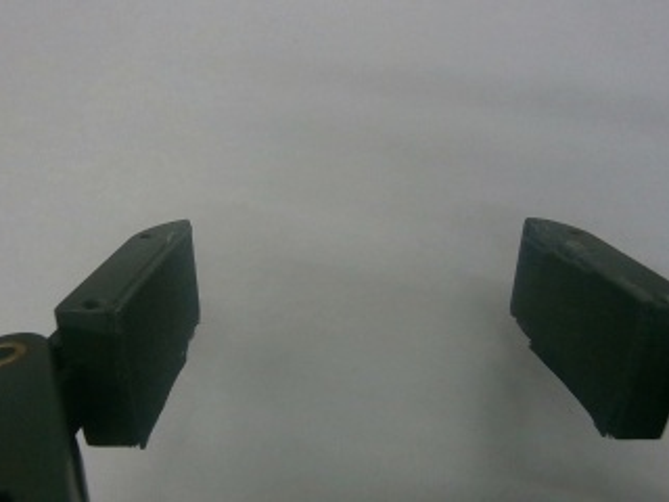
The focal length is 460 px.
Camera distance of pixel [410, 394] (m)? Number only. 0.113
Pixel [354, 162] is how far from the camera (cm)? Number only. 13.7
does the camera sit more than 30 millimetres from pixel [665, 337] Yes
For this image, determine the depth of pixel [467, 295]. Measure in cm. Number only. 12.0
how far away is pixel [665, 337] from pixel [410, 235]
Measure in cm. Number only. 6.8
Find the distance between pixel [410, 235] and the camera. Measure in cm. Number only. 12.8
